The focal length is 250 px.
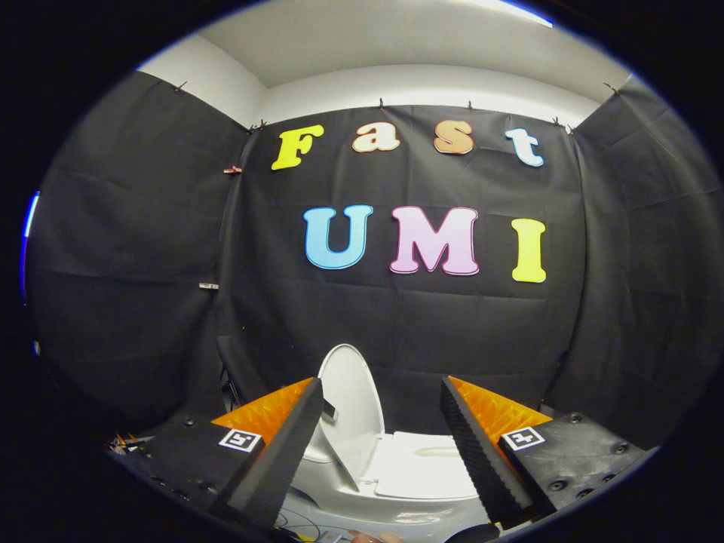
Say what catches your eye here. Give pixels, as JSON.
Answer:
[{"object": "white toilet", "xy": [417, 470]}]

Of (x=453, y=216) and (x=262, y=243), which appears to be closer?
(x=453, y=216)

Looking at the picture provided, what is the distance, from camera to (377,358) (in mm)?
972

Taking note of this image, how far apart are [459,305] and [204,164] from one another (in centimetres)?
146.1

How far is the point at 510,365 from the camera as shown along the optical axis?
33.56 inches

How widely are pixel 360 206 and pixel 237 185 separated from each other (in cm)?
76.7

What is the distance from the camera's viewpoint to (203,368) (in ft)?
3.137

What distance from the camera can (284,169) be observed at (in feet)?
3.843

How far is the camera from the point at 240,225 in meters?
1.168

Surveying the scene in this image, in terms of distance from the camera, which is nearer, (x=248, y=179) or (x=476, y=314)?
(x=476, y=314)

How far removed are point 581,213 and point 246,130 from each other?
2038 millimetres

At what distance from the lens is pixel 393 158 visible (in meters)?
1.065

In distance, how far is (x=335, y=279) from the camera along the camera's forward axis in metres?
1.028

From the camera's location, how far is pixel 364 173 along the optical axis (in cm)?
107.5

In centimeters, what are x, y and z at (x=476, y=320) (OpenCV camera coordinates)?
(45.4, 22.5, 89.5)

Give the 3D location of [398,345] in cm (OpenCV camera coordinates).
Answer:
(14.5, 34.3, 95.6)

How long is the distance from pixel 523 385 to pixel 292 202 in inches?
57.78
